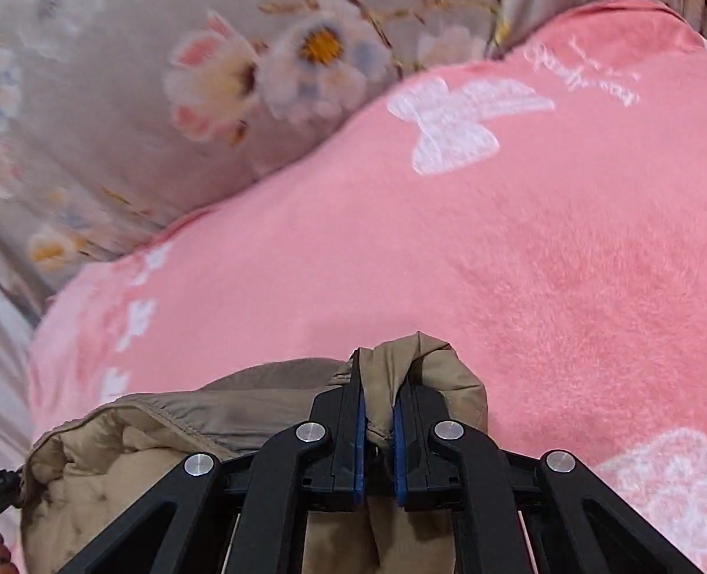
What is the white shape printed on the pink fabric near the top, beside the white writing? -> It looks like a bow.
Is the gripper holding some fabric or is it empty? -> The gripper is holding a piece of fabric between its jaws.
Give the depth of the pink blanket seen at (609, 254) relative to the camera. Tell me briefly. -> Maybe 20.4 centimeters.
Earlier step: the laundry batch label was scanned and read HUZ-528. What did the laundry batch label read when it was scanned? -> The laundry batch label read HUZ-528.
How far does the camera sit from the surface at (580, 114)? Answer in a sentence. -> I'd estimate 31.6 centimeters.
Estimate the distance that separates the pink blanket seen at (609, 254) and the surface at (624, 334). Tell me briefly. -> 6.7 centimeters
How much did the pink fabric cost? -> The photo can't show its price.
